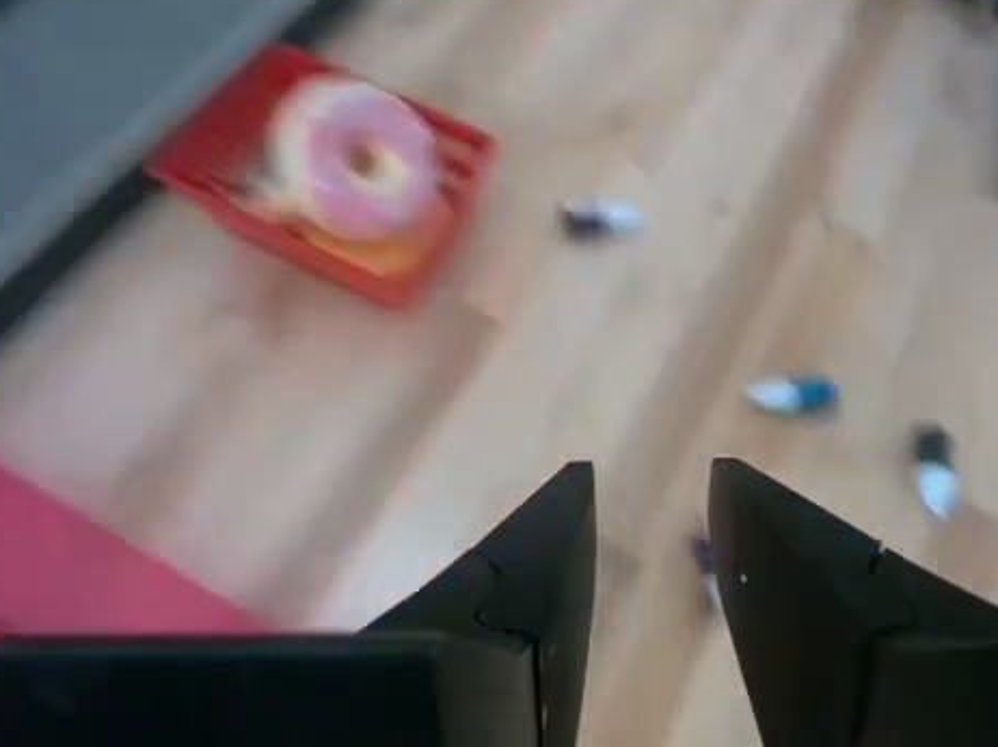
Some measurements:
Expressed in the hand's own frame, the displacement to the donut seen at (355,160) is 13.6 cm left, 3.2 cm up and 27.8 cm forward.
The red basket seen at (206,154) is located 38.0 cm from the end effector's fingertips.
